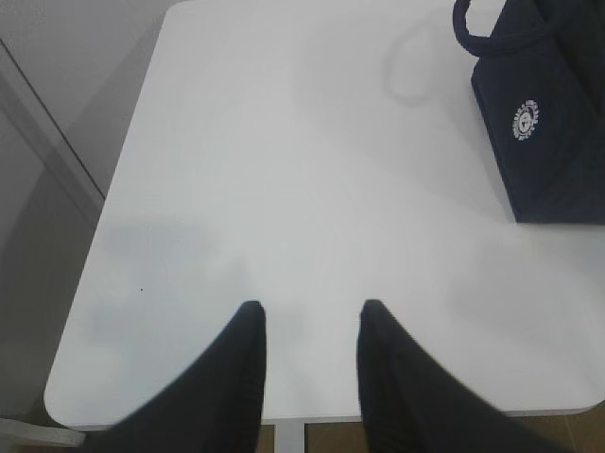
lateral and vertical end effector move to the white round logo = 164 millimeters right, then 13 millimeters up
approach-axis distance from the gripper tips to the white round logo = 258 millimeters
